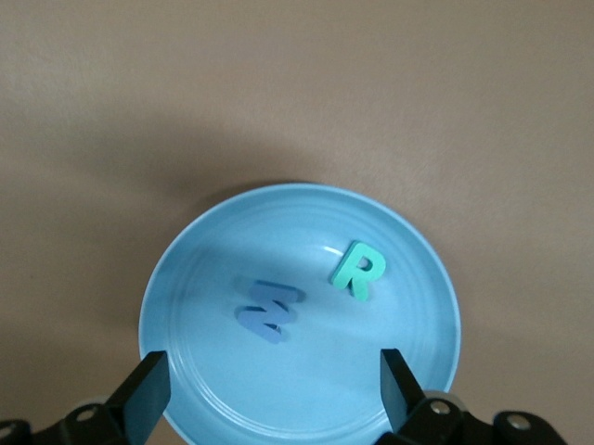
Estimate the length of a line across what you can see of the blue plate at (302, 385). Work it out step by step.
Real span ≈ 19.1 cm
Opposite edges: (141, 314), (458, 314)
Span in pixels = 458 - 141 = 317 px
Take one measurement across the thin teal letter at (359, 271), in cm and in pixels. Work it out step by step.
Real span ≈ 2.8 cm
Opposite edges: (351, 286), (372, 248)
Span in pixels = √((372 - 351)² + (286 - 248)²) = 43 px
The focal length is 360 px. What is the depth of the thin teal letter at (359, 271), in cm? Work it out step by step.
Distance from the camera = focal length · real span / span in pixels = 360 · 2.8 / 43 = 23.4 cm
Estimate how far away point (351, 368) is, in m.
0.24
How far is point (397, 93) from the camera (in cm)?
22.2
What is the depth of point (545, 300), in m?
0.24
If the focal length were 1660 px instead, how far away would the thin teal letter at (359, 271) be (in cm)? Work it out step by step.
Distance from the camera = focal length · real span / span in pixels = 1660 · 2.8 / 43 = 108.1 cm
